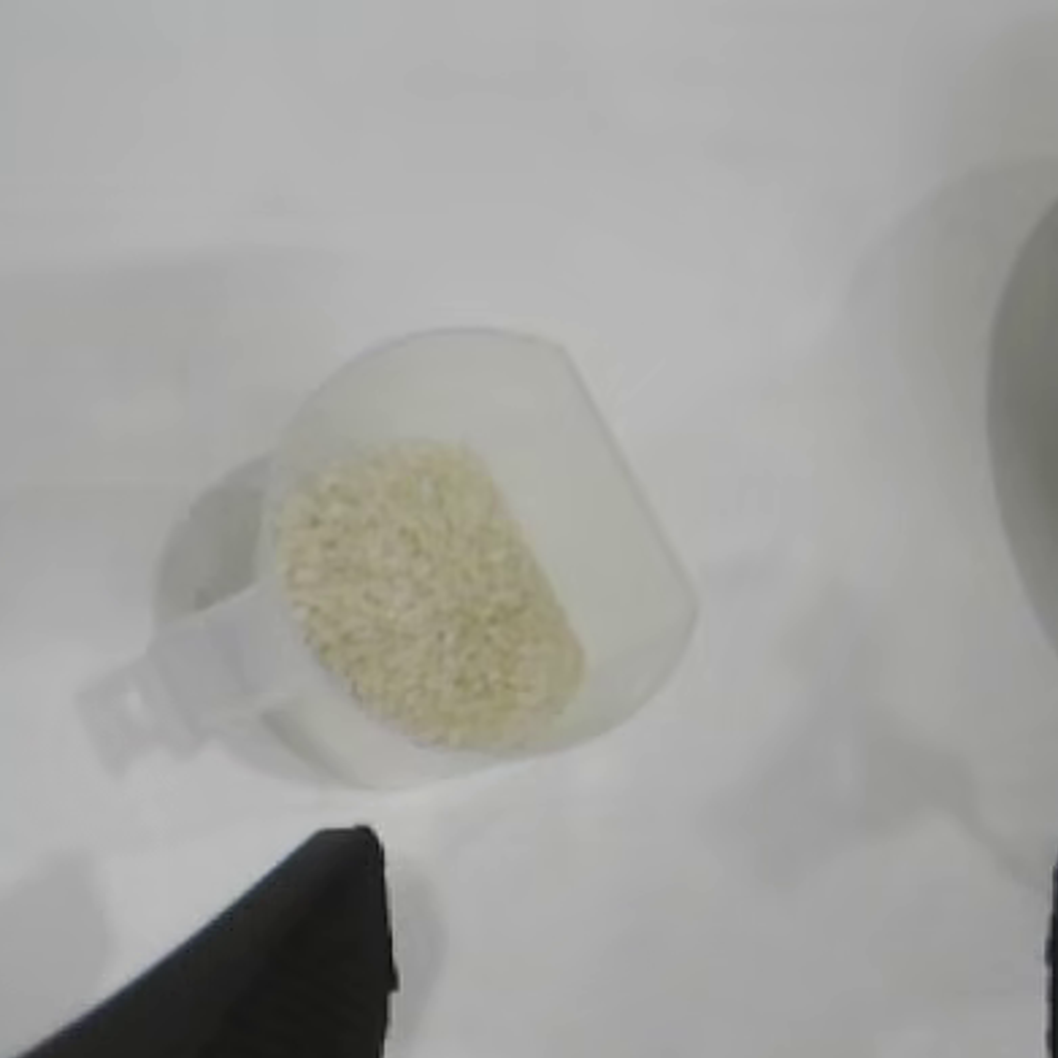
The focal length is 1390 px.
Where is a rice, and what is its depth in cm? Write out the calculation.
Pixel: (423, 596)
Edges: (352, 459), (496, 747)
Size in pixels = √((496 − 352)² + (747 − 459)²) = 322 px
Actual size ≈ 5.8 cm
Distance from the camera = focal length × actual size / size in pixels = 1390 × 5.8 / 322 = 25.0 cm
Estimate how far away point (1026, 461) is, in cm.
37.5
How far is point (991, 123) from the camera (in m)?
0.401
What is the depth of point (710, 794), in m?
0.311
